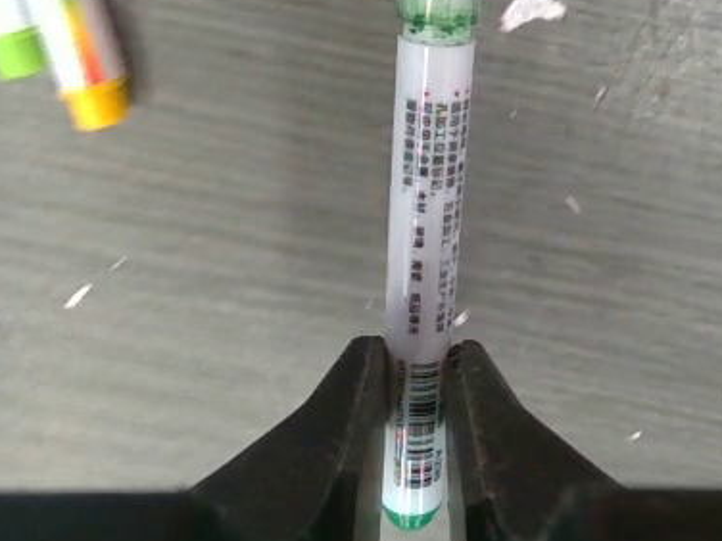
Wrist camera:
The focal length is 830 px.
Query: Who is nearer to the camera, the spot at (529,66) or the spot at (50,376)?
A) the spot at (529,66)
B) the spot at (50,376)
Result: A
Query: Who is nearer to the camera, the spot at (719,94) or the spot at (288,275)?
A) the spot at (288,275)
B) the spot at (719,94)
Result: B
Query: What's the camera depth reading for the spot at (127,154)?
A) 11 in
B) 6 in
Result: B
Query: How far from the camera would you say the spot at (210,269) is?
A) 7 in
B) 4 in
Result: A
